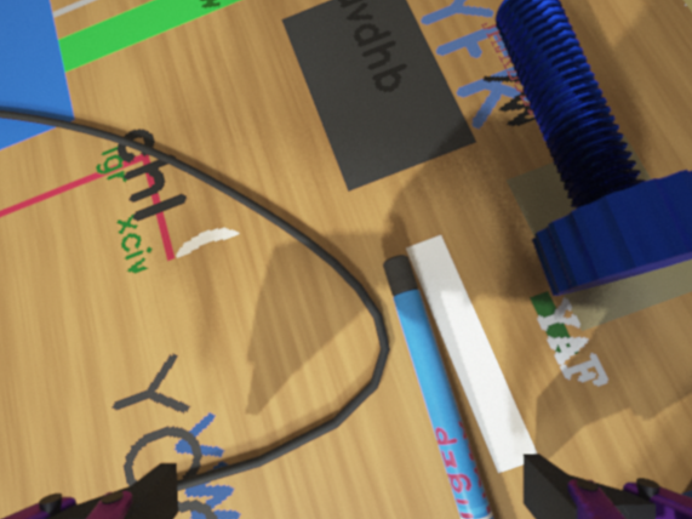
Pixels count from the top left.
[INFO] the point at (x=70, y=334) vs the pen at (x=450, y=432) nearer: the pen at (x=450, y=432)
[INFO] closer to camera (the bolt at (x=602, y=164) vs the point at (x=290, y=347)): the bolt at (x=602, y=164)
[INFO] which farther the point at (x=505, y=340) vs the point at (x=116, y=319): the point at (x=116, y=319)
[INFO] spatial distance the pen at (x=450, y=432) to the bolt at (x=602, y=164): 3.7 in
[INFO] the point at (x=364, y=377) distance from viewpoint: 5.2 in
